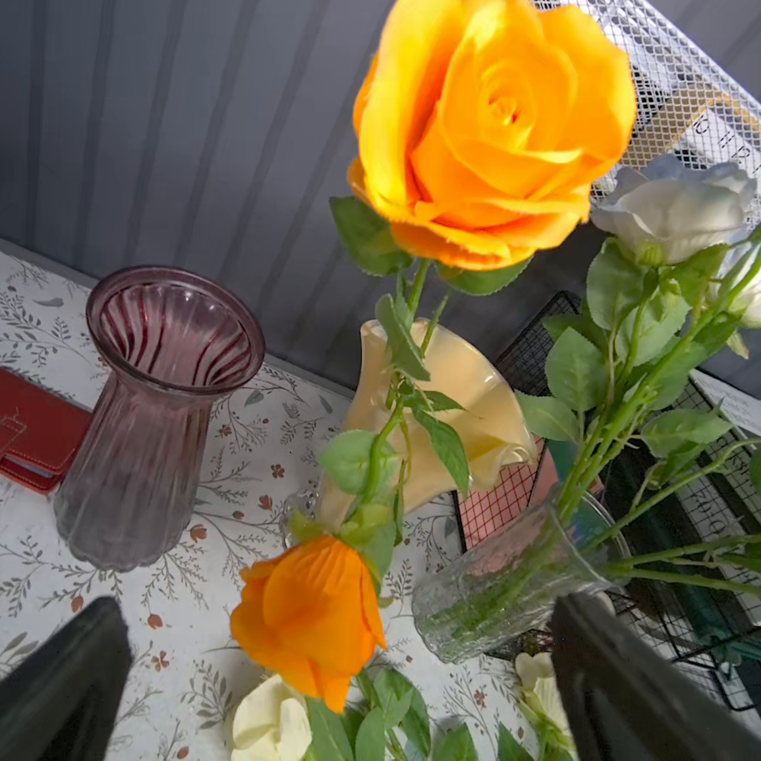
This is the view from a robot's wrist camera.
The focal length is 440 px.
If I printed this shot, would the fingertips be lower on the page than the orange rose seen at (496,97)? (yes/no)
Yes
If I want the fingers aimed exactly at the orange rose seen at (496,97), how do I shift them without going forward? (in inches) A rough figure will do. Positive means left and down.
[-2, -4]
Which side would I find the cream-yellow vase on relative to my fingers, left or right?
right
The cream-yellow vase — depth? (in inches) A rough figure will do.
13
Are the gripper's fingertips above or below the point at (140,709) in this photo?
Above
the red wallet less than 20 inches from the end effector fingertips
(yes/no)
Yes
